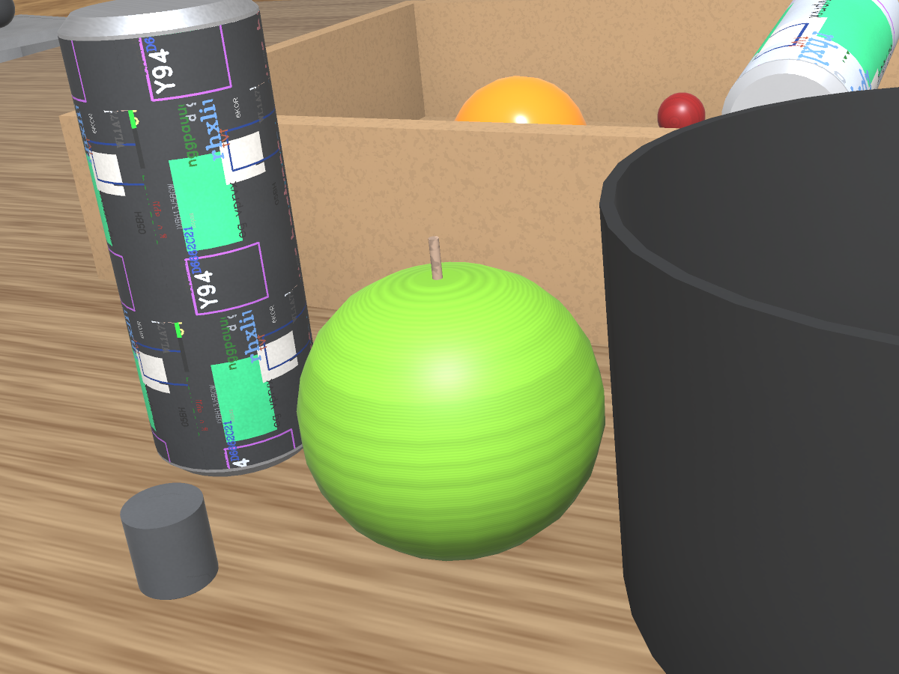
Does the camera see the ball seen at (680,111) at a greater distance than the cap seen at (170,541)?

Yes

Does the gap between the lens and the can seen at (195,222) exceed 10 cm?

Yes

How far back from the lens is point (192,14)?

27.0 cm

Where along the depth axis is point (222,61), counting from the camera?

27.6 cm

Check the photo: how much farther is point (545,183) than point (247,605)?

10.0 cm

